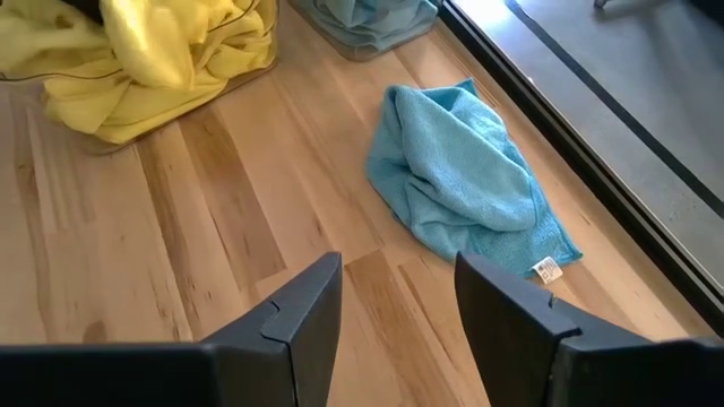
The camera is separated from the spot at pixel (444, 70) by 45.9 centimeters.
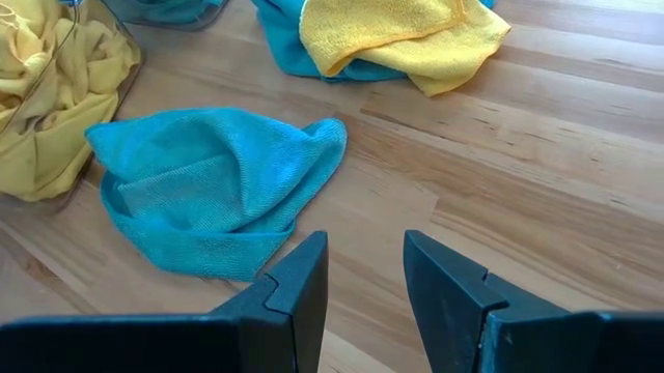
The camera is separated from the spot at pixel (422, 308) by 8.8 centimeters.
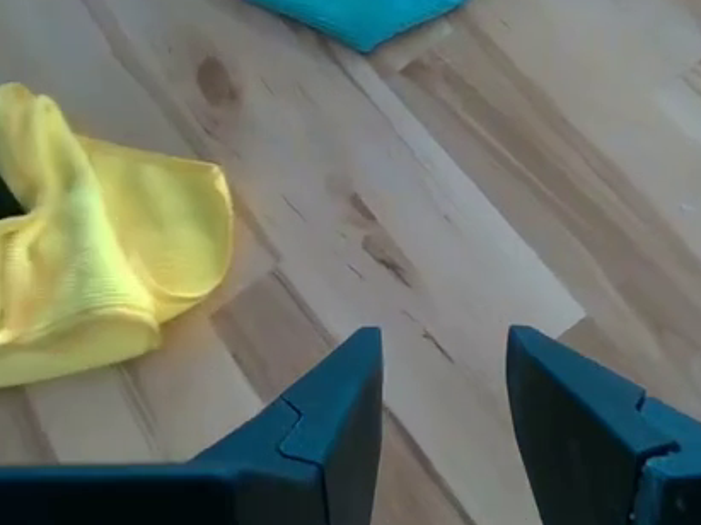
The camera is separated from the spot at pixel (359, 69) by 27.2 centimeters.
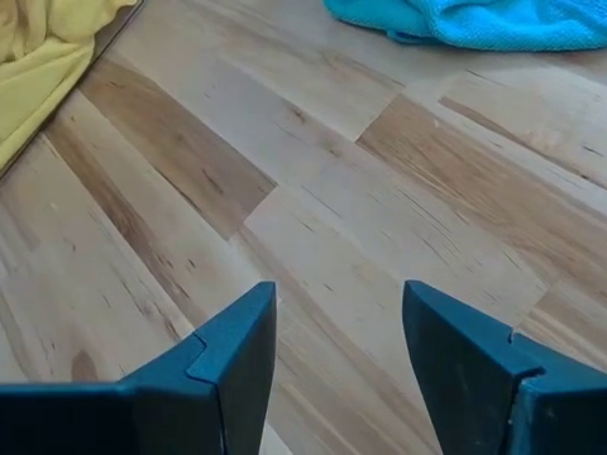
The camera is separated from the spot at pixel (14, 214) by 30.4 centimeters.
